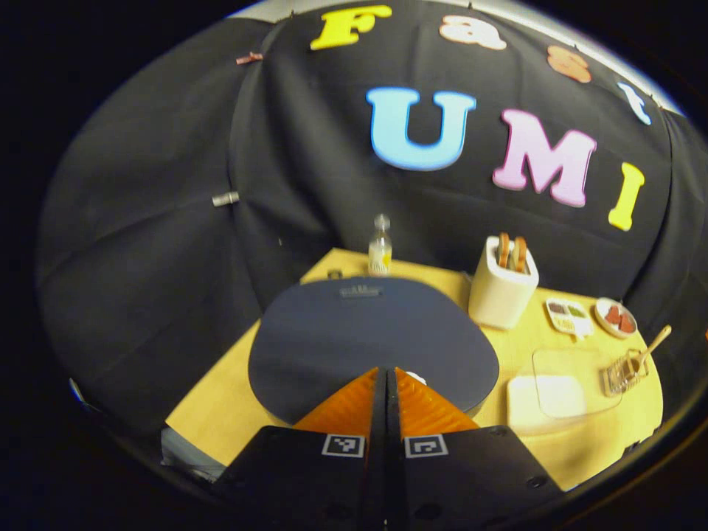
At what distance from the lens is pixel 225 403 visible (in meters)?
0.303

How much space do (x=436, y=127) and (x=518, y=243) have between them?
1.430 feet

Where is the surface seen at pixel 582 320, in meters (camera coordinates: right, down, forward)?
(0.651, 0.181, 0.421)

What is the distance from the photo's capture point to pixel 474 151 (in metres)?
0.537

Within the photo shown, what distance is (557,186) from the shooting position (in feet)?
1.585

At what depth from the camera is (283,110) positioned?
613 millimetres

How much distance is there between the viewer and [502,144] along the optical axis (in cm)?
49.8

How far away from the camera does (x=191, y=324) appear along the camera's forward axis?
0.704m

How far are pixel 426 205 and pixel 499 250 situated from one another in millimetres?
281

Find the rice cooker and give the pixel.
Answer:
[364,340]

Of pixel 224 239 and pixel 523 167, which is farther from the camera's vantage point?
pixel 224 239

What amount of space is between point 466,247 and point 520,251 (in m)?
0.260

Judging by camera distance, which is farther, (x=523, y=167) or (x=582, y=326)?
(x=523, y=167)

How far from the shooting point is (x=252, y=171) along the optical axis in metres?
0.738

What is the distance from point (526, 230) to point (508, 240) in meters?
0.250

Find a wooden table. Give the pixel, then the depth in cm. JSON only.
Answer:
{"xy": [223, 398], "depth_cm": 31.1}

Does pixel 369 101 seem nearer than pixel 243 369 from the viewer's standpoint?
No

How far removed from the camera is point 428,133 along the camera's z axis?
1.817ft

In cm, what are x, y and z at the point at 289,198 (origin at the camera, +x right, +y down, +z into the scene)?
(-22.7, -25.8, 76.2)
